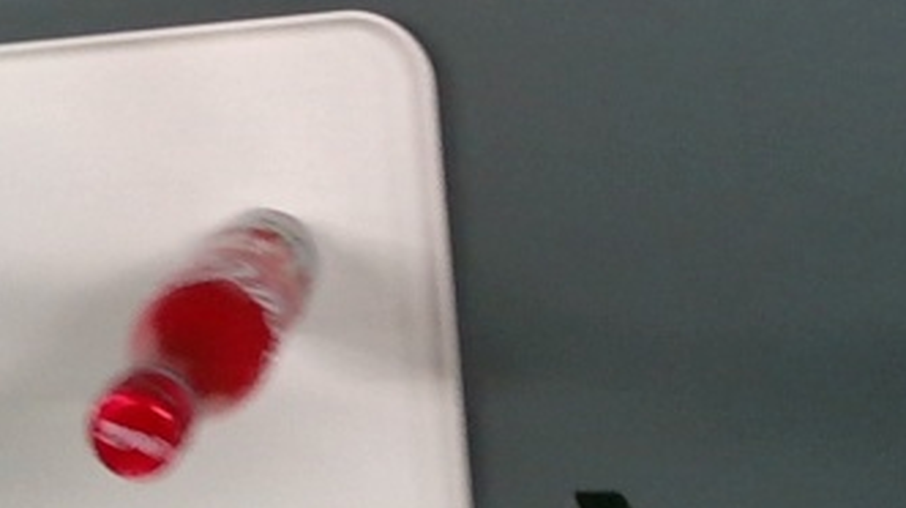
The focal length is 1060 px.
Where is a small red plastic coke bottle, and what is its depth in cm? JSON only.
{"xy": [208, 334], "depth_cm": 35.0}
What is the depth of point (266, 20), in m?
0.458
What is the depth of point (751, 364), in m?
0.460
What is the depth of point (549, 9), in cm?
44.7
